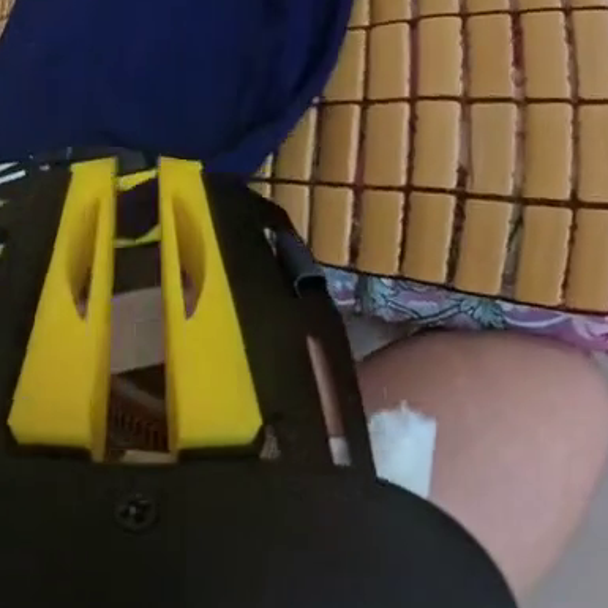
Q1. Would you say the spot at pixel x=408, y=256 lies more than 50 cm from where the camera is?
a. Yes
b. No
A1. b.

Q2. Do you think the spot at pixel x=412, y=300 or the spot at pixel x=195, y=484 is closer to the camera?
a. the spot at pixel x=412, y=300
b. the spot at pixel x=195, y=484
A2. b.

Q3. Does the spot at pixel x=397, y=278 lie farther from the camera than the spot at pixel x=281, y=315?
a. Yes
b. No
A3. a.

